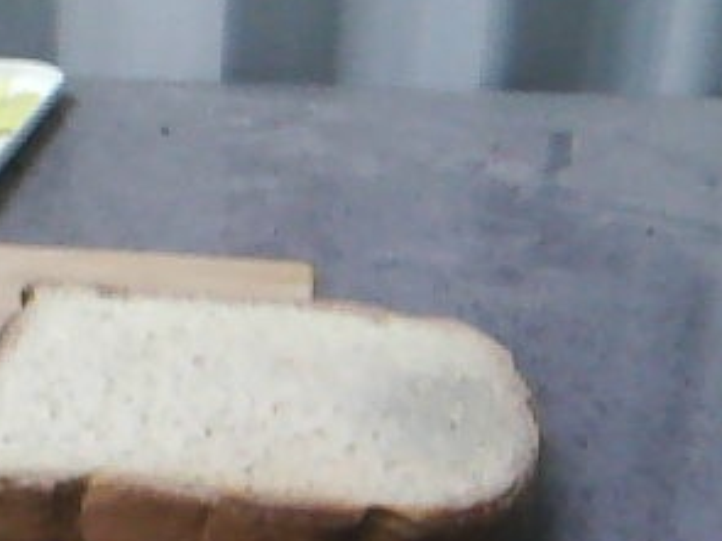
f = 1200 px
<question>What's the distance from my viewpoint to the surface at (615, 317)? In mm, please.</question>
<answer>436 mm</answer>
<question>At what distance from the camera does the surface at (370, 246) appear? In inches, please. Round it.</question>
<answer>19 in</answer>
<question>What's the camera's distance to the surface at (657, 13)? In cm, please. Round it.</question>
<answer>76 cm</answer>
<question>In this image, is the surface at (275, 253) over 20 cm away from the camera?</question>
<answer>Yes</answer>
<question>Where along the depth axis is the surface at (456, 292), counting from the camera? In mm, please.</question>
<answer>446 mm</answer>
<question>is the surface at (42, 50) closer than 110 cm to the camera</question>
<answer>Yes</answer>
